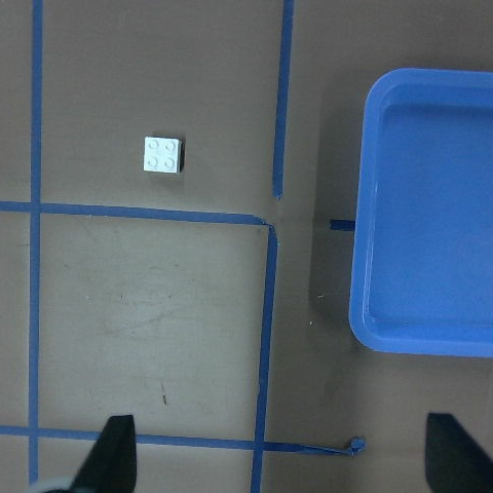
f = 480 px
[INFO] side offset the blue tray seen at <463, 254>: right: 20 centimeters
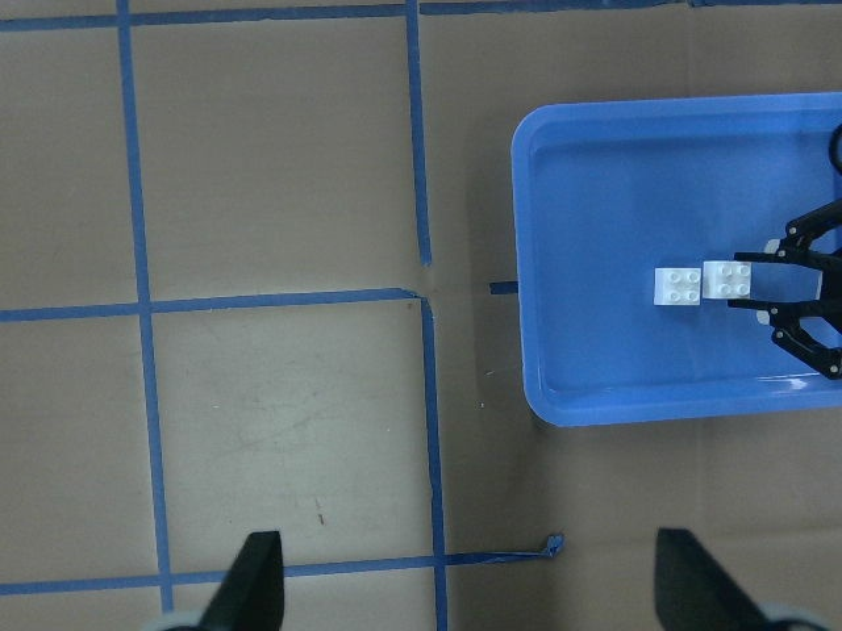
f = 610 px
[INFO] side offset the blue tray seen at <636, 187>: right: 17 centimeters
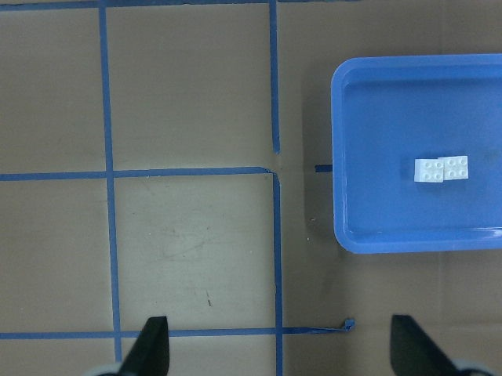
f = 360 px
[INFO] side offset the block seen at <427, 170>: right: 23 centimeters
